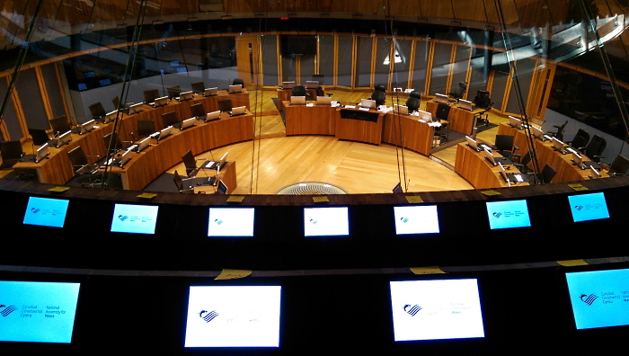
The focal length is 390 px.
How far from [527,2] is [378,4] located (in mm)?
4389

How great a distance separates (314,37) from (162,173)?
8.28 m

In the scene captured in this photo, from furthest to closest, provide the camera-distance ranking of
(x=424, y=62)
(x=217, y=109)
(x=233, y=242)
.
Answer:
(x=424, y=62) > (x=217, y=109) > (x=233, y=242)

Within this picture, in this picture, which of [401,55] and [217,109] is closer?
[217,109]

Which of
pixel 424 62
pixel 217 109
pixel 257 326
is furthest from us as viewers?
pixel 424 62

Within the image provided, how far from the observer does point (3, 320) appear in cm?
195

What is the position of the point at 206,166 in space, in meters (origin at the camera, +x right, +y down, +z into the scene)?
(-1.83, -0.19, 6.64)

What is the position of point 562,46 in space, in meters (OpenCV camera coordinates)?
(5.76, -3.05, 9.13)

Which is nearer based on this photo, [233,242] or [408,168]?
[233,242]

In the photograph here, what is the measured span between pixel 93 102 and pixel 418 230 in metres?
10.5

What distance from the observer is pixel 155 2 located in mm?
10992

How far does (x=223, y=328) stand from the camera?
76.1 inches

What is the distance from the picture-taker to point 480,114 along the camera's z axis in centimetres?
989

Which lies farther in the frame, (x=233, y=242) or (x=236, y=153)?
(x=236, y=153)

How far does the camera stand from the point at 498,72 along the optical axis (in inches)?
457

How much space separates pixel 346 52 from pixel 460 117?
231 inches

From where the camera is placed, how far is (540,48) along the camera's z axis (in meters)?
9.99

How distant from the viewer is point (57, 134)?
308 inches

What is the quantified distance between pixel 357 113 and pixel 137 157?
5063mm

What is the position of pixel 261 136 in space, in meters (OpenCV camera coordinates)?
(-1.34, -1.06, 10.02)

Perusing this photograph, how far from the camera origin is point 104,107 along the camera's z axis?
10641 millimetres

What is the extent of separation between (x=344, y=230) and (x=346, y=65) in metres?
12.7

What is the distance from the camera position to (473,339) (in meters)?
1.99
